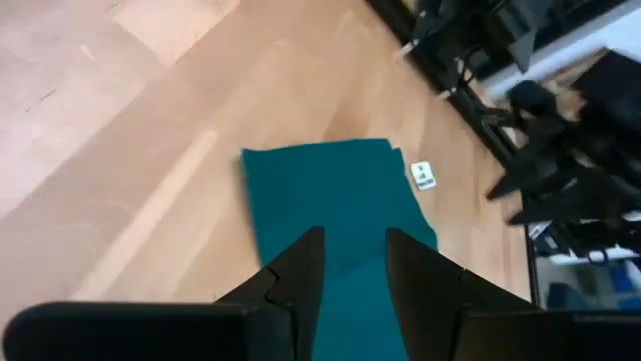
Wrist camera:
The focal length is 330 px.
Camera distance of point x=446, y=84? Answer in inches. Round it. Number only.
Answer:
22
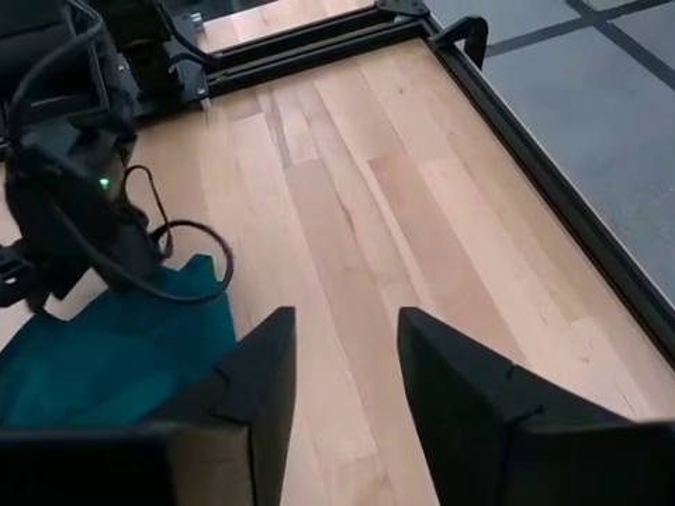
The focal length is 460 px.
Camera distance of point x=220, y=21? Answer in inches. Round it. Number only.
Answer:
27
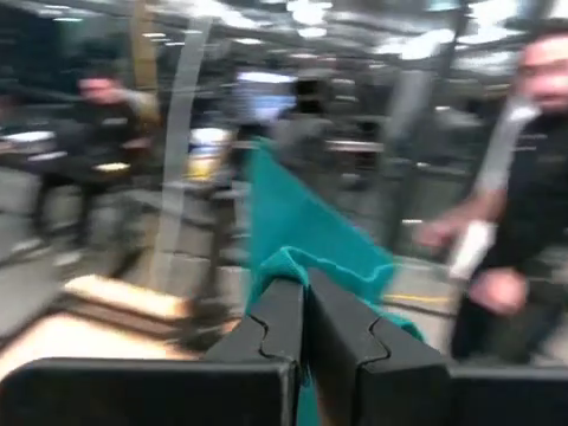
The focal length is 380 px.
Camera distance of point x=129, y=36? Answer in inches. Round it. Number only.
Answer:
109
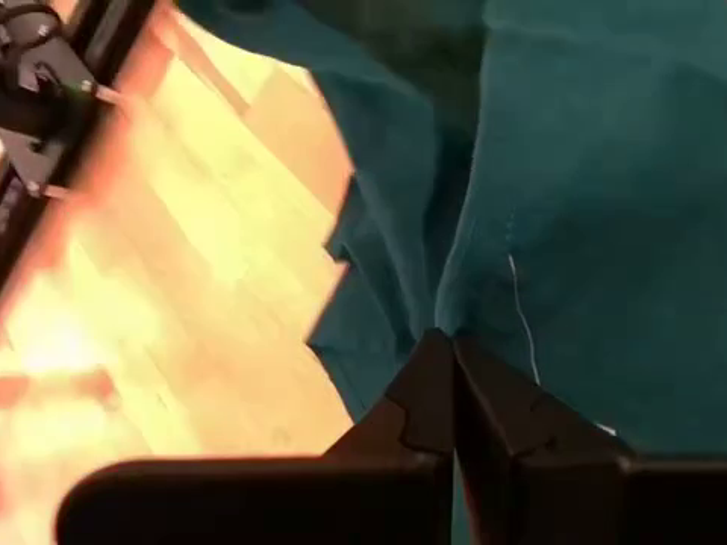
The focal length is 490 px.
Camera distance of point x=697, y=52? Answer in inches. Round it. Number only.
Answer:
8
